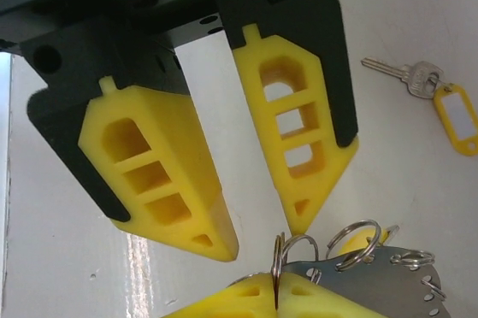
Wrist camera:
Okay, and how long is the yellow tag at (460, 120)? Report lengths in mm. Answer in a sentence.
I make the yellow tag at (460, 120) about 48 mm.
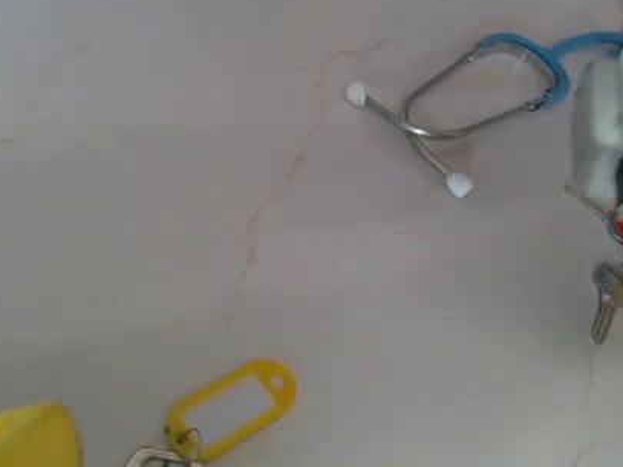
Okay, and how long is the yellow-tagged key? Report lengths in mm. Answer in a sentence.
I make the yellow-tagged key about 48 mm.
